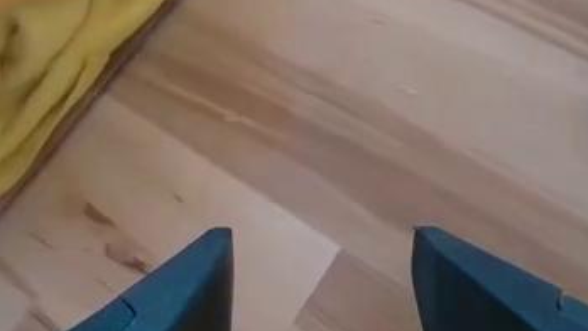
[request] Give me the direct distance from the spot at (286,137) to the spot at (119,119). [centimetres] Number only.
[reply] 8.2
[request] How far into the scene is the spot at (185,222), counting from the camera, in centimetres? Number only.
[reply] 22.1
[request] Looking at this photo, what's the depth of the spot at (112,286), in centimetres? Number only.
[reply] 22.3
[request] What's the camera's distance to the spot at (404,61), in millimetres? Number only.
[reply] 211
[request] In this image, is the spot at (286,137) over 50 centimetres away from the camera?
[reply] No.
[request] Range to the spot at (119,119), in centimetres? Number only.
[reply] 24.6
